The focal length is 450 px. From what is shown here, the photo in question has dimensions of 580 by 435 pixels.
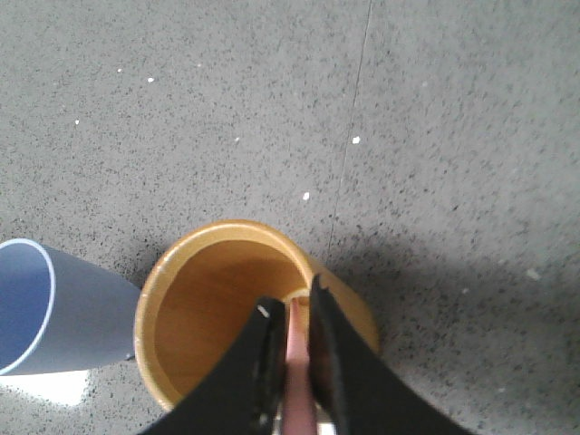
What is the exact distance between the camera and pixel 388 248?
294 millimetres

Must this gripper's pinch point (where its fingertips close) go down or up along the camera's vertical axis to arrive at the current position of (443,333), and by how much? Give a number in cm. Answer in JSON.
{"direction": "down", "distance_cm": 4.2}

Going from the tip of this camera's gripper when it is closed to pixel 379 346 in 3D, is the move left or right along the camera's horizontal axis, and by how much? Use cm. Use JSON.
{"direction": "right", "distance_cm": 5.3}

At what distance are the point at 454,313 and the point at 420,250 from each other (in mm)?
43

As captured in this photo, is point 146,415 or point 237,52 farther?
point 237,52

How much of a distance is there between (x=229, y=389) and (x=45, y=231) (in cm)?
40.6

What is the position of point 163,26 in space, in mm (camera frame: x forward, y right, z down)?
(455, -125, -182)

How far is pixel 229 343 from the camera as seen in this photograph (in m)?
0.240

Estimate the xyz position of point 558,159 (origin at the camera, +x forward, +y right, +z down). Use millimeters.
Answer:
(275, 166, -29)

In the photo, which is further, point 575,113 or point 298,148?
point 298,148

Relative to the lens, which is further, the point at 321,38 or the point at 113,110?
the point at 113,110

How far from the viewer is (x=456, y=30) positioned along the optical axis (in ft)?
1.085

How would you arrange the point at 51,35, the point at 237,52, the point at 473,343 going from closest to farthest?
1. the point at 473,343
2. the point at 237,52
3. the point at 51,35

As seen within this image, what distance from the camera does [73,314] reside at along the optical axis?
0.253 metres

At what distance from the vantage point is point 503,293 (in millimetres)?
260

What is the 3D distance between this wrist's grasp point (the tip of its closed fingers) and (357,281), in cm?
18.4

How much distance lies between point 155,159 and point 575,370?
339 millimetres

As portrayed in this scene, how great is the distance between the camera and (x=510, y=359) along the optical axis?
0.248 m

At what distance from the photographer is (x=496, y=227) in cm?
27.4

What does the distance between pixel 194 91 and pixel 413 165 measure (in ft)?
0.702

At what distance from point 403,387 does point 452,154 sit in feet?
0.828

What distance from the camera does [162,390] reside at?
176 millimetres

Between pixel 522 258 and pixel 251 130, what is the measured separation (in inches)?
8.62

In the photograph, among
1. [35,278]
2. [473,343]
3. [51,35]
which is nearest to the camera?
[473,343]

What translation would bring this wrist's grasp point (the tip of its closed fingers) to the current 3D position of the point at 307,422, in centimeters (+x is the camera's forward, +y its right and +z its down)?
(-3.3, 0.1, 0.8)

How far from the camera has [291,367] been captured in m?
0.089

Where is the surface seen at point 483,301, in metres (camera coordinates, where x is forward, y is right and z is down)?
(0.263, 0.115, 0.055)
